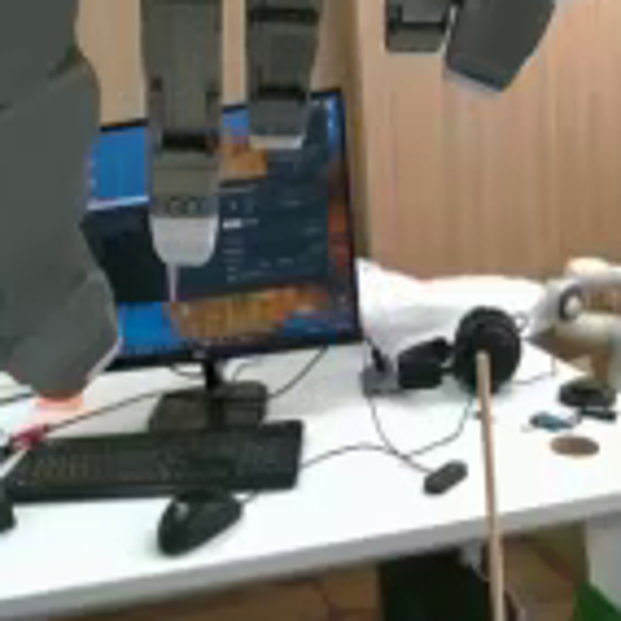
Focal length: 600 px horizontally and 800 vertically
Is the spot at (255, 260) further back in the scene than the spot at (347, 610)? Write 1 for yes and 0 for no.
0
Is the spot at (356, 369) further back in the scene than the spot at (373, 198)? Write 1 for yes and 0 for no.
0
Is the spot at (487, 220) further back in the scene than the spot at (583, 470)? Write 1 for yes and 0 for no.
1
Distance between the spot at (583, 470) and the spot at (255, 260) please
20.9 inches.
If you measured straight from the spot at (373, 198) to the spot at (347, 610) with a ruler, what would you get?
48.7 inches.
Quick one: depth of the spot at (321, 487)?
31.0 inches.
Please give distance of the spot at (487, 220) from the spot at (356, 369).
65.3 inches.
